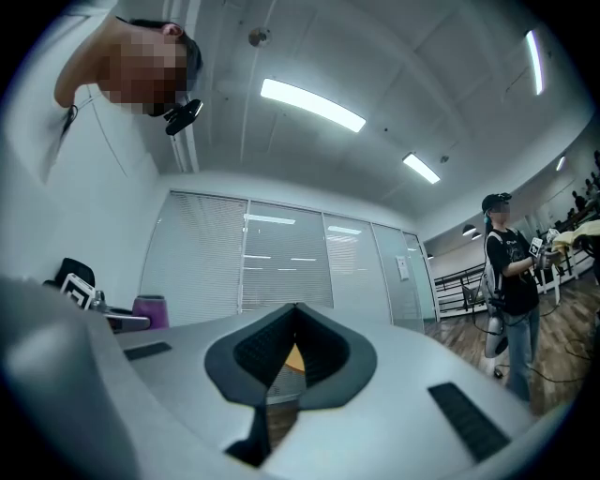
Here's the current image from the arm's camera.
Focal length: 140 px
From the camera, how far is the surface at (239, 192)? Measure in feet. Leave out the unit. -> 6.0
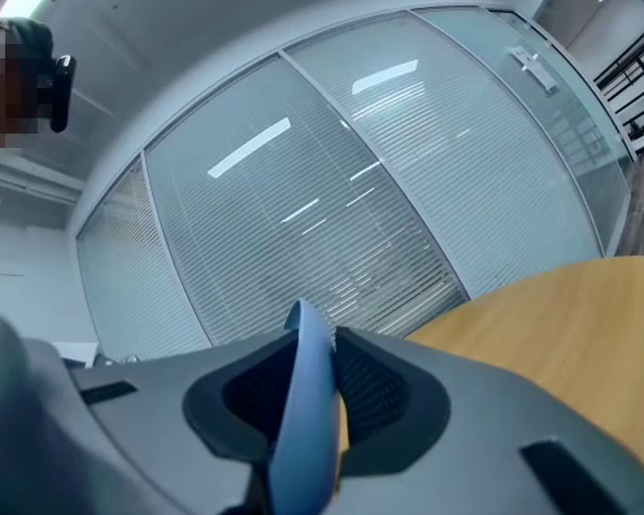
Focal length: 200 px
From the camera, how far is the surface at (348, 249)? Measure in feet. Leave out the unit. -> 2.6
